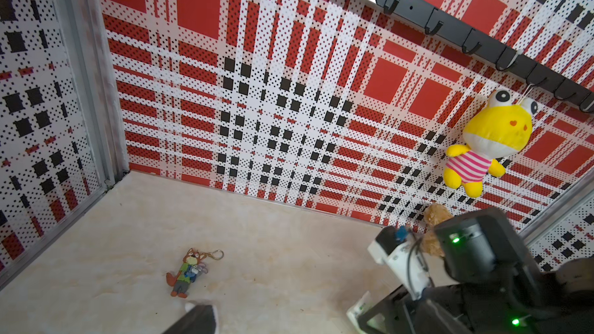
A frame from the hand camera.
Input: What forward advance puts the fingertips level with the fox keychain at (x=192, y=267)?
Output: In the pointing direction, the distance still to close between the jaws and the fox keychain at (x=192, y=267) is 21.0 centimetres.
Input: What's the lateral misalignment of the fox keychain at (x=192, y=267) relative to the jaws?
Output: The sideways correction needed to align the end effector with the fox keychain at (x=192, y=267) is 20.1 centimetres left.
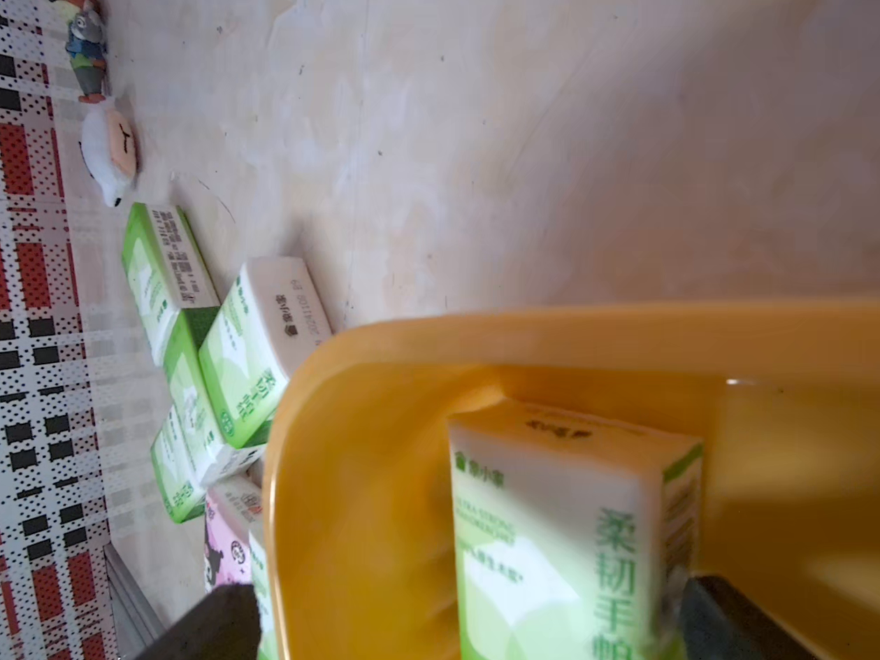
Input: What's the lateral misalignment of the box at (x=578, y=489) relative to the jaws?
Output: The sideways correction needed to align the end effector with the box at (x=578, y=489) is 2.1 centimetres right.
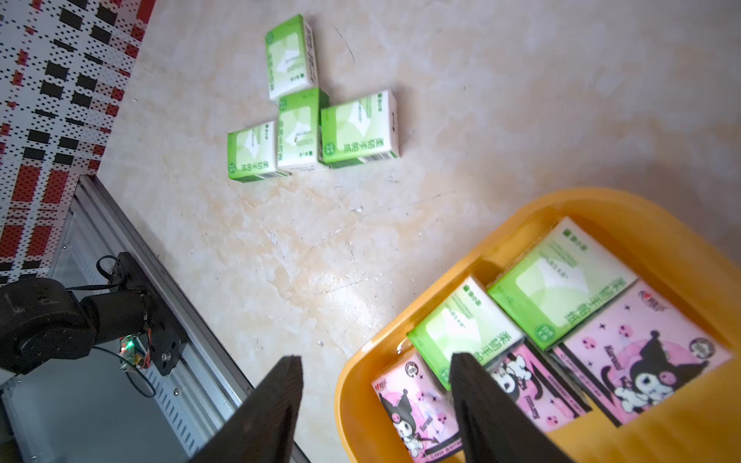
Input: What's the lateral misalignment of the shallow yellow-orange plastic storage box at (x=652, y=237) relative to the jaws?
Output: The sideways correction needed to align the end effector with the shallow yellow-orange plastic storage box at (x=652, y=237) is 15.5 centimetres right.
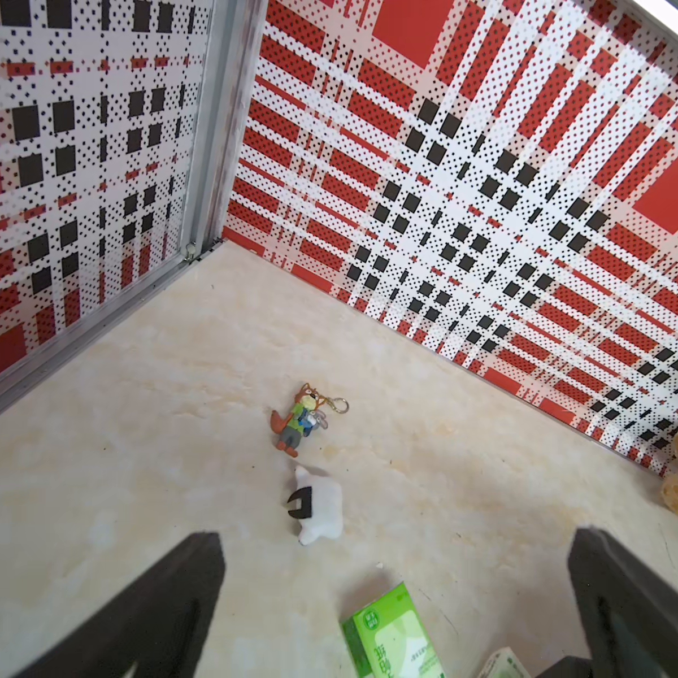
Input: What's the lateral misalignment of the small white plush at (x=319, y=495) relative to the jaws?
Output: The sideways correction needed to align the end effector with the small white plush at (x=319, y=495) is 6.4 centimetres left.
